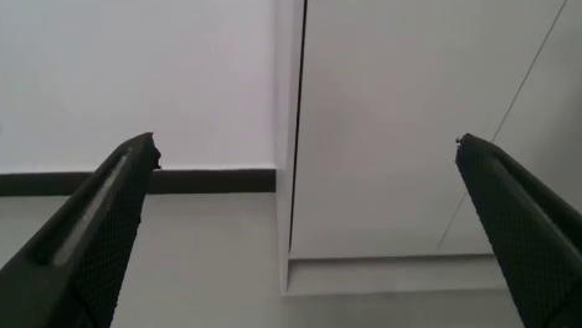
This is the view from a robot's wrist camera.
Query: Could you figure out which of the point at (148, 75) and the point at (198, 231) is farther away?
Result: The point at (198, 231).
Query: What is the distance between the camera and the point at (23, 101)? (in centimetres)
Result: About 63.1 centimetres.
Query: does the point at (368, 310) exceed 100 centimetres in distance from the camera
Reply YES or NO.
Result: NO.
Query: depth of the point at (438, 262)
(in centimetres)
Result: About 71.8 centimetres.
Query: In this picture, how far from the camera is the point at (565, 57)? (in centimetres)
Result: About 38.3 centimetres.
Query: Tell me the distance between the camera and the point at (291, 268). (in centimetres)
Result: About 68.8 centimetres.
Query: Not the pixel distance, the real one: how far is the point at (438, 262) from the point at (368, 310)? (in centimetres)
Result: About 15.8 centimetres.
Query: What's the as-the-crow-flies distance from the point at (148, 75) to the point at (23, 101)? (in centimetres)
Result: About 21.3 centimetres.
